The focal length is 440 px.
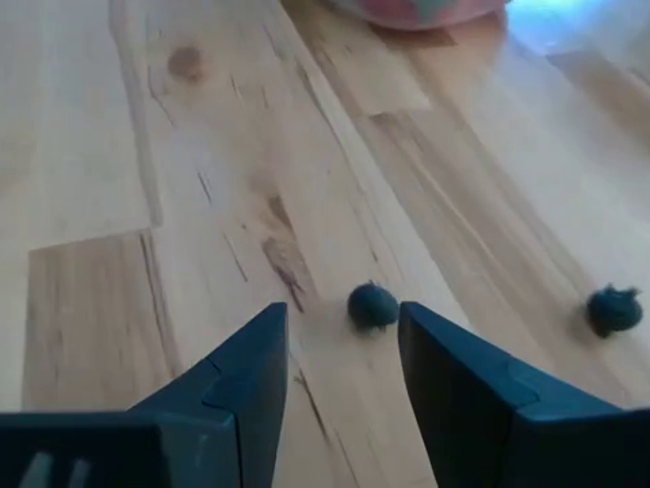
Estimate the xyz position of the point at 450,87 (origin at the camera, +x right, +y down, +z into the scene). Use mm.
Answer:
(63, -79, 225)

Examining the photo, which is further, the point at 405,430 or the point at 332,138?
the point at 332,138

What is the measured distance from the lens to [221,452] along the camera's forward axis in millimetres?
52

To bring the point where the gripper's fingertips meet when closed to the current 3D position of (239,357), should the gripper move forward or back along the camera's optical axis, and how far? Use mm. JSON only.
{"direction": "back", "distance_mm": 35}

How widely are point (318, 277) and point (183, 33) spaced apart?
0.166 metres

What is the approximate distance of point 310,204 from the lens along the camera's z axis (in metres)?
0.168

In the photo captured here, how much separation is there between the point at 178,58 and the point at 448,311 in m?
0.176

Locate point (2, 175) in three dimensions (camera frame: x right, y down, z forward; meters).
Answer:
(-0.122, -0.026, 0.159)

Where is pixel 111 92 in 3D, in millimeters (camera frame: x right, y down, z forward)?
(-97, -69, 195)

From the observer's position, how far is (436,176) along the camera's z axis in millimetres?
184

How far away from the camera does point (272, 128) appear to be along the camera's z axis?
19.1 centimetres

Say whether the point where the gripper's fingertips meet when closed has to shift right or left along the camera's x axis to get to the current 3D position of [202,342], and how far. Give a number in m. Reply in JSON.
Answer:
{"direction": "left", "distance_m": 0.043}

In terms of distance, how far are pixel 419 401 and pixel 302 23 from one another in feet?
0.740

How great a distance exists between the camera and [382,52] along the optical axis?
238 mm

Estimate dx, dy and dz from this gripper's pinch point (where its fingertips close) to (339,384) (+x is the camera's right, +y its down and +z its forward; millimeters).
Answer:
(-2, 21, 18)

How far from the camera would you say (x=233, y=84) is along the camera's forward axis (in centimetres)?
20.7

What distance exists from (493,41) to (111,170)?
8.73 inches

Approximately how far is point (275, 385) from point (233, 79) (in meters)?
0.169

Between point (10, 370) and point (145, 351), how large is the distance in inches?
1.45

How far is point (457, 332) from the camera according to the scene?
0.087 meters

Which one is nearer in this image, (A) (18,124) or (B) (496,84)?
(A) (18,124)

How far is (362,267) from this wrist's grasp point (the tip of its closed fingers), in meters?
0.045

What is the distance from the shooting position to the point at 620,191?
0.190 m

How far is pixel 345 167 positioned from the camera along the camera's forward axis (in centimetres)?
18.1

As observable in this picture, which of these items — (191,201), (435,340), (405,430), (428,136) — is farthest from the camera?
(428,136)

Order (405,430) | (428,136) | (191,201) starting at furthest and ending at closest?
(428,136), (191,201), (405,430)

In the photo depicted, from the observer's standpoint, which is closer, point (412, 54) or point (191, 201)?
point (191, 201)
